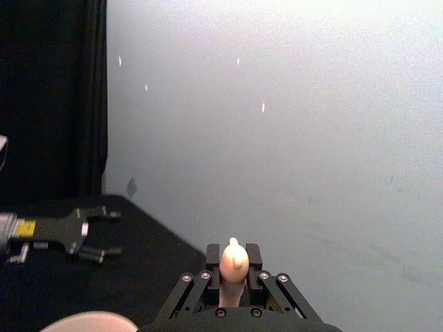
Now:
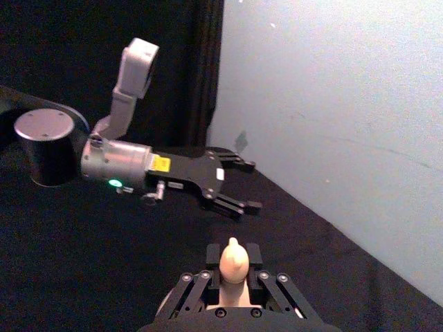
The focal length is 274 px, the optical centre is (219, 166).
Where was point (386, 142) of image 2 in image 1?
[229, 182]
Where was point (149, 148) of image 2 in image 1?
[12, 215]
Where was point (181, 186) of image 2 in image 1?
[45, 245]
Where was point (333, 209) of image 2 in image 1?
[204, 239]
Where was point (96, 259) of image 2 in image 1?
out of view
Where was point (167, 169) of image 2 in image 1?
[31, 232]
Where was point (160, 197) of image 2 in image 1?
[23, 259]
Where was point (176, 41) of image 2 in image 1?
[60, 98]
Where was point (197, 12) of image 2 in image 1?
[80, 72]
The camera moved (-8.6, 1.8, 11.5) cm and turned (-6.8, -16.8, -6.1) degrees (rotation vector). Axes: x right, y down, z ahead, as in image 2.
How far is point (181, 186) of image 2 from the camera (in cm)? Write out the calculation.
Match in image 1: (45, 245)
Lens distortion: small
With the camera's turn undone = (45, 245) rotated by (6.8, 16.8, 6.1) degrees = (140, 191)
Shift in x = 140 - 181 = -41 px
Pixels from centre = 140 - 219 = -79 px
Depth = (focal length · move right - pixels from centre · move ahead) / shift = (274 · (-8.6) - (-79) · 11.5) / (-41) = (-2356.4 - (-908.5)) / (-41) = -1447.9 / (-41) = 35.3 cm
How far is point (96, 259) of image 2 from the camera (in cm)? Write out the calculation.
Match in image 1: out of view, so can't triangulate
Estimated depth ≈ 37.2 cm
